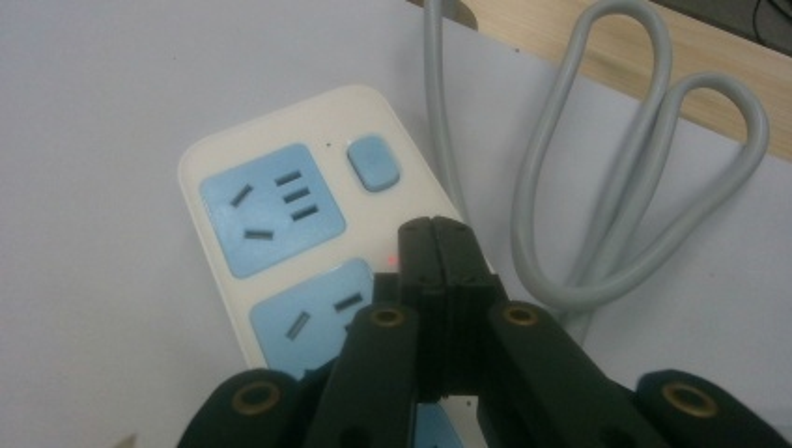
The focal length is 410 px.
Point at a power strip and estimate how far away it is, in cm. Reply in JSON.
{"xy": [281, 232], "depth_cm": 11.7}
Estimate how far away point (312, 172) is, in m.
0.123
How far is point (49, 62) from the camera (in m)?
0.171
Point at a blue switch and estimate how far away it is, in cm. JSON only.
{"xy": [374, 163], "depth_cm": 12.2}
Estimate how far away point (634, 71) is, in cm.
22.2
